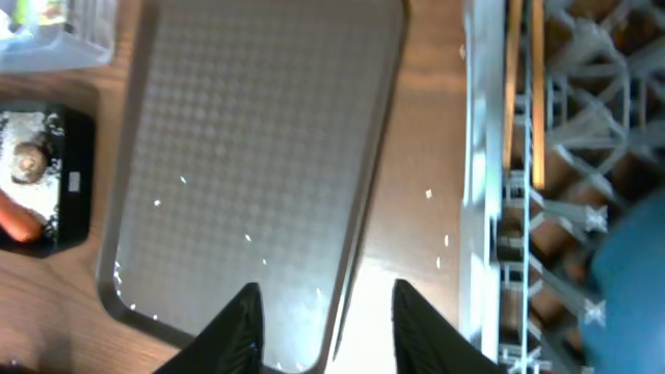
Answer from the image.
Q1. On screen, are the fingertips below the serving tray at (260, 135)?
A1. Yes.

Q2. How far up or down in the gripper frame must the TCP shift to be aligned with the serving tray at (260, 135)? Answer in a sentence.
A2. Move 0.028 metres down.

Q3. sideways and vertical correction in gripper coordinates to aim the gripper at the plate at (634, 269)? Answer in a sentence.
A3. The gripper should go 0.163 metres right and 0.044 metres down.

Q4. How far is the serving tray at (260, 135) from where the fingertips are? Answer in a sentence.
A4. I estimate 0.282 metres.

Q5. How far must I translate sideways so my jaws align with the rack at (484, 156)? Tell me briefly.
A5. For the rack: 0.094 metres right.

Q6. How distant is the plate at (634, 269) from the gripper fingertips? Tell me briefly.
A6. 0.184 metres.

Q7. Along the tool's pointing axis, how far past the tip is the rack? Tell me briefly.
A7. Around 0.124 metres forward.

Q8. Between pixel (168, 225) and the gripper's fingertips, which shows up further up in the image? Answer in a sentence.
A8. Pixel (168, 225) is further up in the image.

